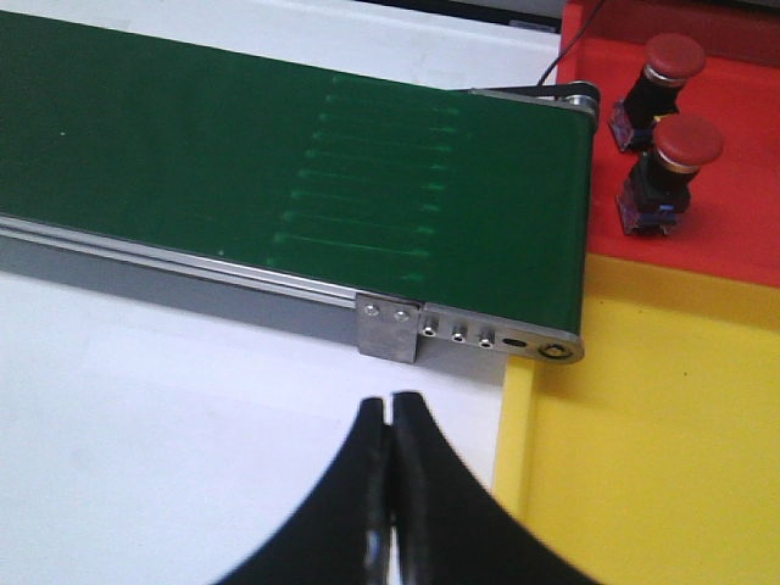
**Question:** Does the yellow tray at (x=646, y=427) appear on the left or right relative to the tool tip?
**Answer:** Right

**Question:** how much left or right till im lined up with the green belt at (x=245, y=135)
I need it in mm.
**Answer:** Left 86 millimeters

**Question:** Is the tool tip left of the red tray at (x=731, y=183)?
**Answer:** Yep

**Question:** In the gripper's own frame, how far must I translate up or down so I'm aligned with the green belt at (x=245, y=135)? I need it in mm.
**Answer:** Up 26 millimeters

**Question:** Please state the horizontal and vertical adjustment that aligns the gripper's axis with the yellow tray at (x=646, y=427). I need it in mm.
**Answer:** Right 139 millimeters and down 123 millimeters

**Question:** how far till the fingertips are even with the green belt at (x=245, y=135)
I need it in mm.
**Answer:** About 256 millimeters

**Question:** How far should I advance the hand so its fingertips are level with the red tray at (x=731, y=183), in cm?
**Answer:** About 32.4 centimeters

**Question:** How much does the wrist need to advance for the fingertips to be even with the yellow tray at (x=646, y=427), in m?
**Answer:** About 0.187 meters

